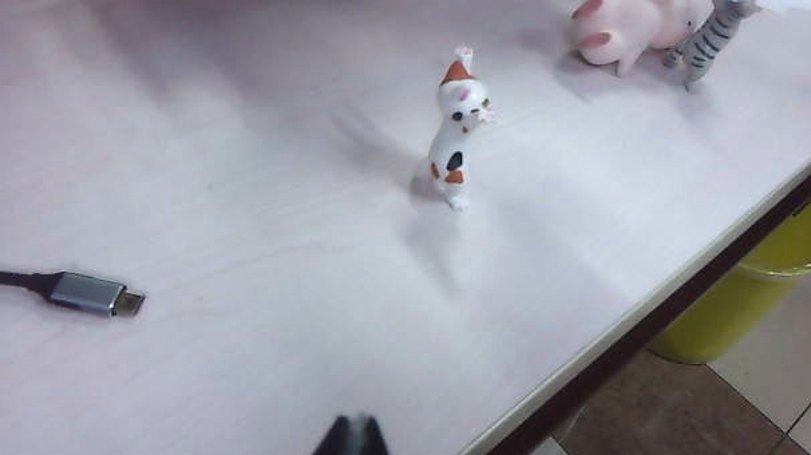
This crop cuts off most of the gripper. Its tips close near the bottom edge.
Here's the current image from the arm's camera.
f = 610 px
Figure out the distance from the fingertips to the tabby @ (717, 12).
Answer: Around 25.8 cm.
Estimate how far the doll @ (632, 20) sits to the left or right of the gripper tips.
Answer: Right 11.2 cm.
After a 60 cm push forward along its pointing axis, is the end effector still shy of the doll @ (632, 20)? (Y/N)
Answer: N.
